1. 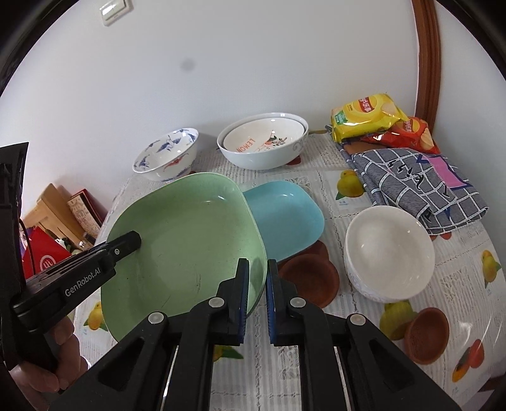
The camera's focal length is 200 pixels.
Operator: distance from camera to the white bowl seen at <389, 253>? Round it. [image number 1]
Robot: 21 centimetres
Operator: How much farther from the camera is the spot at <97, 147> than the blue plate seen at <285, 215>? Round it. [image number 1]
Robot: 17 centimetres
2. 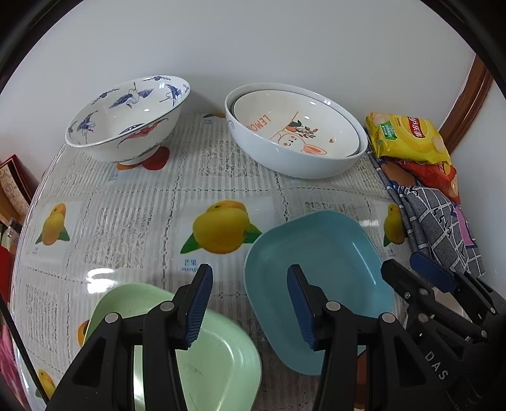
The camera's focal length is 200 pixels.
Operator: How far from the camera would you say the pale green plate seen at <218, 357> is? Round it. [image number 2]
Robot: 13 centimetres
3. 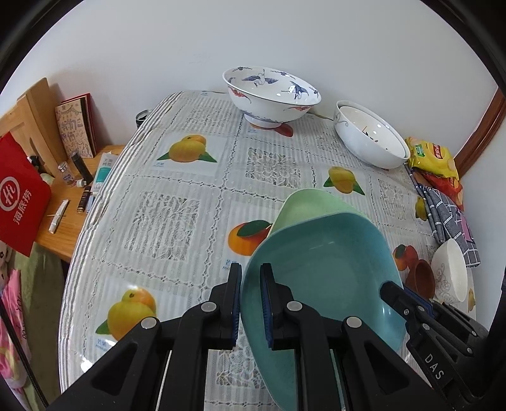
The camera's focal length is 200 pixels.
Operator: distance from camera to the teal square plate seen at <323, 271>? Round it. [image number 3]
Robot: 14 centimetres
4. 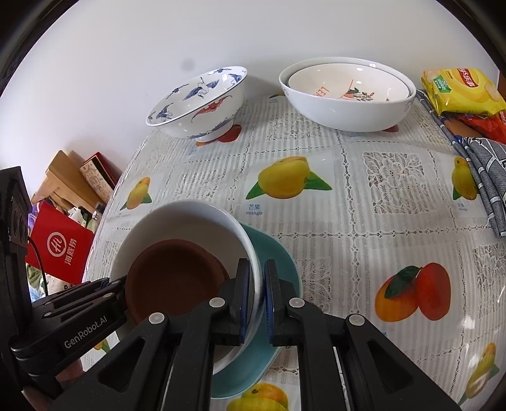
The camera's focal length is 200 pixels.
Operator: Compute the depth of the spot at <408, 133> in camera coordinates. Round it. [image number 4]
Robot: 20 centimetres
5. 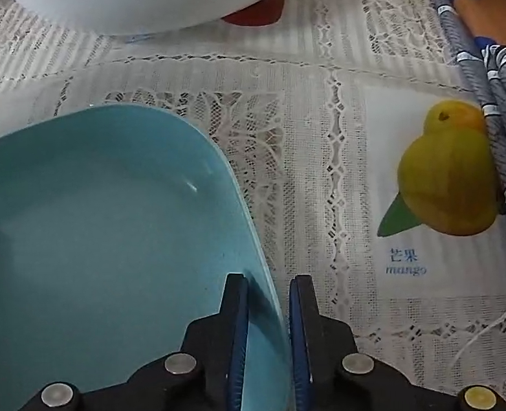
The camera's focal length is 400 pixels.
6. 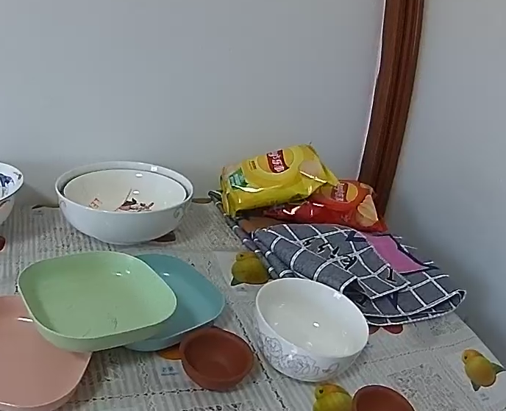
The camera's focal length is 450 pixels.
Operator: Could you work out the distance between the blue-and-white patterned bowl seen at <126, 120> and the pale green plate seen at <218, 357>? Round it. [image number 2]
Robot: 34 centimetres
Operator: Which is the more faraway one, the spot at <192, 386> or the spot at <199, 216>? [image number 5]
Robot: the spot at <199, 216>
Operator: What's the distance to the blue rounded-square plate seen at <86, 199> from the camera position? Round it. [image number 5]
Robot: 15 centimetres
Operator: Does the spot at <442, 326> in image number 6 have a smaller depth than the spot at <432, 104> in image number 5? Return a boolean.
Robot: false
